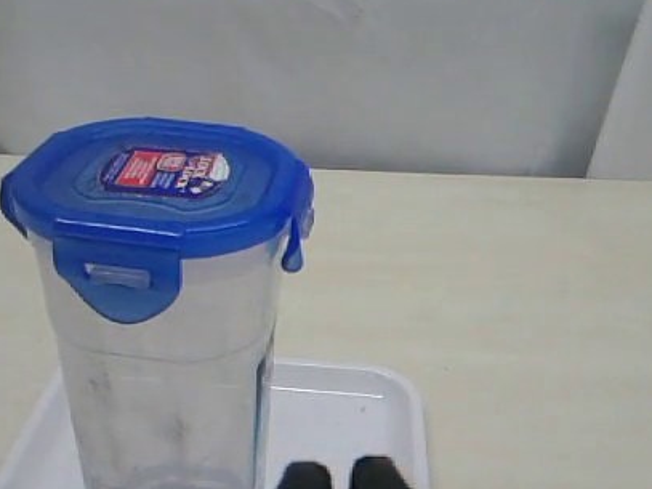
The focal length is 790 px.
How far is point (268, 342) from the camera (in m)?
0.258
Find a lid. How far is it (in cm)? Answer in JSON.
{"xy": [133, 196], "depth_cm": 22.4}
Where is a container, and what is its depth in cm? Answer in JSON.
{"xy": [165, 226], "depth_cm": 21.1}
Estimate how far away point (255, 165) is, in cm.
24.5
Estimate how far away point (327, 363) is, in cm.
45.0
